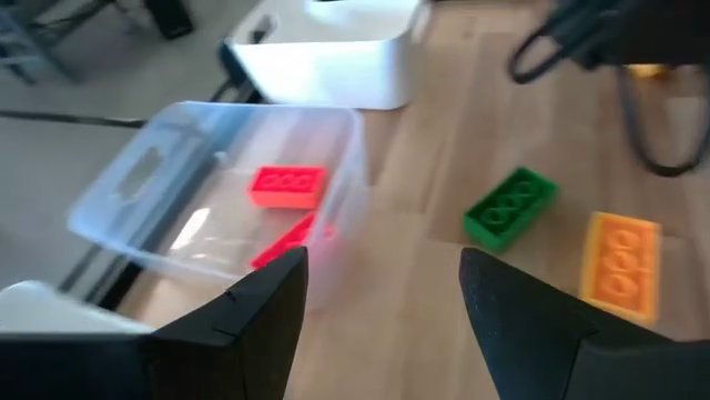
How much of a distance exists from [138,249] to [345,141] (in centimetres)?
21.3

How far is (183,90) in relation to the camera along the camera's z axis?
238.6 centimetres

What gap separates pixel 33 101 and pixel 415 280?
3.763m

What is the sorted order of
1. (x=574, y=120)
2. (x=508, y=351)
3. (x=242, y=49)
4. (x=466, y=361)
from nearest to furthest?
(x=508, y=351) → (x=466, y=361) → (x=574, y=120) → (x=242, y=49)

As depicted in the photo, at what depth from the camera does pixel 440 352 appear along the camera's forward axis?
0.733ft

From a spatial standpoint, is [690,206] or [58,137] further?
[58,137]

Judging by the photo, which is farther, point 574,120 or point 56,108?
point 56,108

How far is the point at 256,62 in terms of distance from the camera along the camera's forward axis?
0.379 metres

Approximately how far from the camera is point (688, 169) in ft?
0.849

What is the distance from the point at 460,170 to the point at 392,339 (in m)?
0.152

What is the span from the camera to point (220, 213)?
13.44 inches

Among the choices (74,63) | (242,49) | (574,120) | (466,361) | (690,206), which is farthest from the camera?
(74,63)

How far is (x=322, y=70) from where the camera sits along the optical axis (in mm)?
357

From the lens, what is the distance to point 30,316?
238mm

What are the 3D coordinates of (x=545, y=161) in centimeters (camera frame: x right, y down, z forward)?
(15.4, -3.4, 29.3)

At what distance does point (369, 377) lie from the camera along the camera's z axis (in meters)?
0.224

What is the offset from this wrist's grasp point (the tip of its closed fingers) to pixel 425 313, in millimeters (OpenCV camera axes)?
(35, 55, 131)

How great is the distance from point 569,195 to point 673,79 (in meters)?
0.164

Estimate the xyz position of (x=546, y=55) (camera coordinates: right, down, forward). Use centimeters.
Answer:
(19.9, -15.6, 37.5)

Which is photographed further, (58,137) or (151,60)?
(151,60)

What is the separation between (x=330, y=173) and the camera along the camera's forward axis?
33.8cm

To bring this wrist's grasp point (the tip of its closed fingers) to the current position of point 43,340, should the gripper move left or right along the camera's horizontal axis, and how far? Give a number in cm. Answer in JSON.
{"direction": "left", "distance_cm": 4.1}

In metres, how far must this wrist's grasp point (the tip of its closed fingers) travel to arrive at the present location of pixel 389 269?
0.160

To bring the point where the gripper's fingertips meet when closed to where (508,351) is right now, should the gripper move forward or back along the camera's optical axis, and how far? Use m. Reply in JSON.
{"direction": "back", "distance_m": 0.030}

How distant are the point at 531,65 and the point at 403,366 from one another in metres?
0.324

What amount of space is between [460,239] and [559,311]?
205mm

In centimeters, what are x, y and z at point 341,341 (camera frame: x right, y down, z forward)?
(-1.1, 9.3, 24.2)
